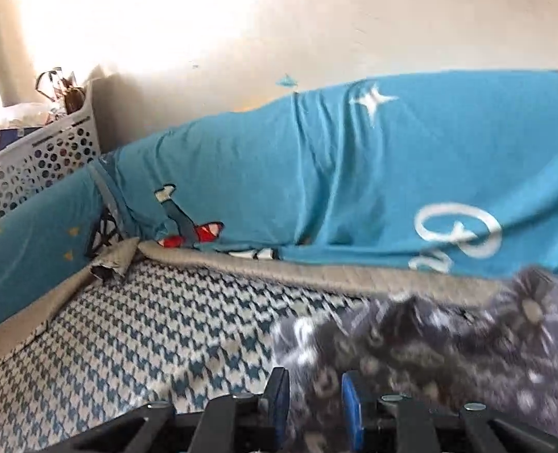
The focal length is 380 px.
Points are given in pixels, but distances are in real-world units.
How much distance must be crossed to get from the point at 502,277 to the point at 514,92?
0.145m

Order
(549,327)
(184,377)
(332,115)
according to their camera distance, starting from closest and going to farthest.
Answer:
(549,327) < (184,377) < (332,115)

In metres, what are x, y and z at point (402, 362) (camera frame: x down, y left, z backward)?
(0.078, -0.071, -0.205)

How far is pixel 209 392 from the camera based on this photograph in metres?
0.272

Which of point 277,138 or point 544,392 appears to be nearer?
point 544,392

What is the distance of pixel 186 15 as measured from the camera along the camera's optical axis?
50.2cm

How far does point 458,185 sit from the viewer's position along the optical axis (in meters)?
0.281

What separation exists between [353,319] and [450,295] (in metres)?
0.092

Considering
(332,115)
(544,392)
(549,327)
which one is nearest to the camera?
(544,392)

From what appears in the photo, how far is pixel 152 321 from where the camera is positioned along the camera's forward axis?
0.389m

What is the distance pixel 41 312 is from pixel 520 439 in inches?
23.01

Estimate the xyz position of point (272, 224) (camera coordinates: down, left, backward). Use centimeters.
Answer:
(-0.2, 0.7, -42.2)

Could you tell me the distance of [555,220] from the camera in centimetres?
23.0

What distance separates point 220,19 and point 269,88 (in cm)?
12.8

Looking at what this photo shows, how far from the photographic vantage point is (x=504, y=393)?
16.5 centimetres

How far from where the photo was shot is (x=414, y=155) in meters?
0.301

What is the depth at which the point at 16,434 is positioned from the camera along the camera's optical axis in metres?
0.278

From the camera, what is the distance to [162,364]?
1.049 ft

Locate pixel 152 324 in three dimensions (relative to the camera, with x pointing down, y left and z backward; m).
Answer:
(0.099, 0.135, -0.384)

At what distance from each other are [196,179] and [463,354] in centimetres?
38.8

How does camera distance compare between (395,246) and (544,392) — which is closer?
(544,392)

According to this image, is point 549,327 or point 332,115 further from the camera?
point 332,115

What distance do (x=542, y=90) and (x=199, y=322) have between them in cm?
36.0
